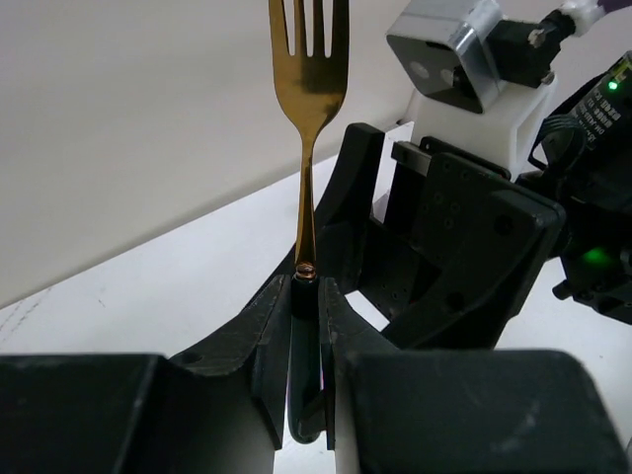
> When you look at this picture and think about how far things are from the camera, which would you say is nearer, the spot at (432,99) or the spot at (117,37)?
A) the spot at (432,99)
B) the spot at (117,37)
A
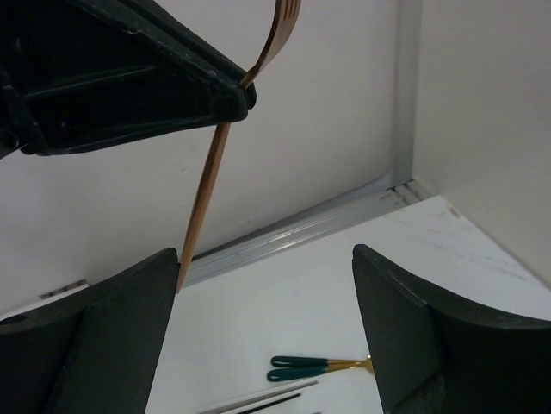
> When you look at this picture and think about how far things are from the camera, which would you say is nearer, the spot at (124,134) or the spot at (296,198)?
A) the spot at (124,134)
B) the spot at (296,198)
A
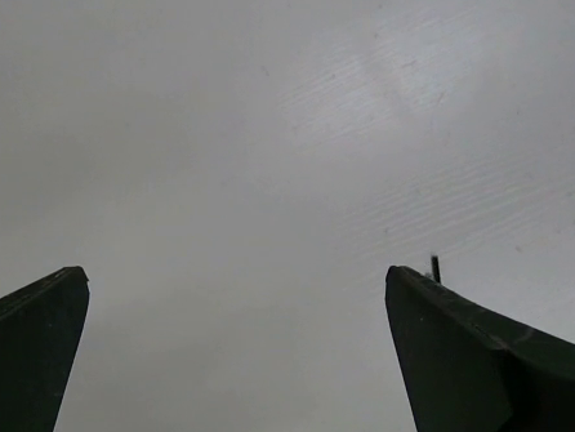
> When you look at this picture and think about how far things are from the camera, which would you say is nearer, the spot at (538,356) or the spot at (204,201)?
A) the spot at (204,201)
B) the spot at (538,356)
B
